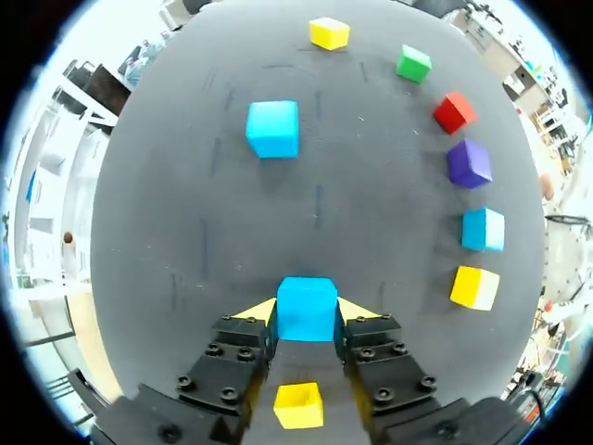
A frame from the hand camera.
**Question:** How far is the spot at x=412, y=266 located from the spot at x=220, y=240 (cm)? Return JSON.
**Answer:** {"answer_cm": 14.2}

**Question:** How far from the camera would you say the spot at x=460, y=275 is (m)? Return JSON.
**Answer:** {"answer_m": 0.120}

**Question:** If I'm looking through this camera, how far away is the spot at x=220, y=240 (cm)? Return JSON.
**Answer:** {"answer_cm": 13.2}

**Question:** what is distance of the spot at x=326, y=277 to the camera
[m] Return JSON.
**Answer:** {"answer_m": 0.128}

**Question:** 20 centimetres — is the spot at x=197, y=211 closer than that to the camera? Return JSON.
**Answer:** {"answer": true}

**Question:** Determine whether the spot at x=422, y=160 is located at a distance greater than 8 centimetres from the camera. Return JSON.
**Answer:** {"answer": true}

